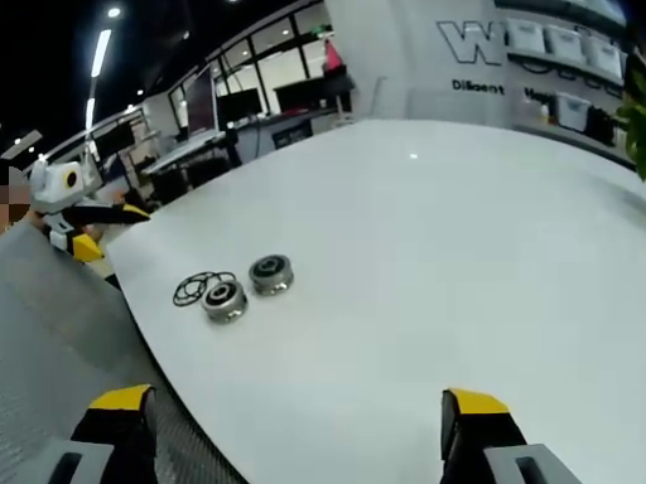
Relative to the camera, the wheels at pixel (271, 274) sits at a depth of 0.239 m.
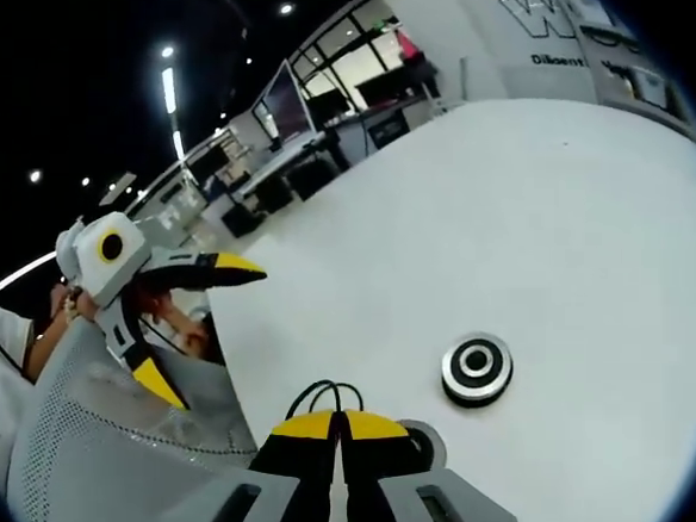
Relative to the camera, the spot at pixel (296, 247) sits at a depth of 0.392 m.
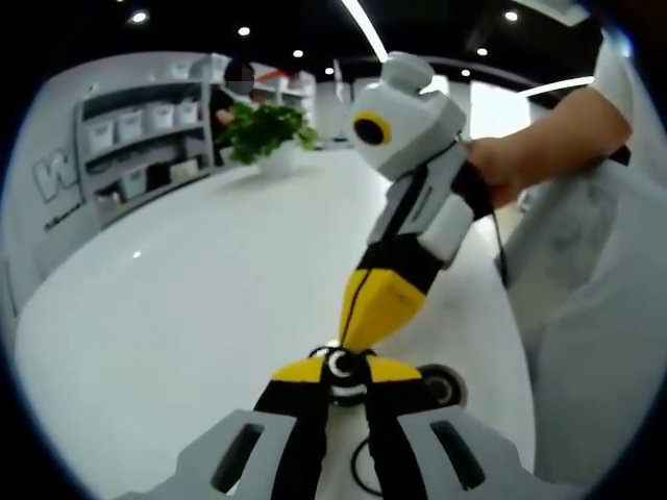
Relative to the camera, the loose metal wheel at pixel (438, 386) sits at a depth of 0.101 m.
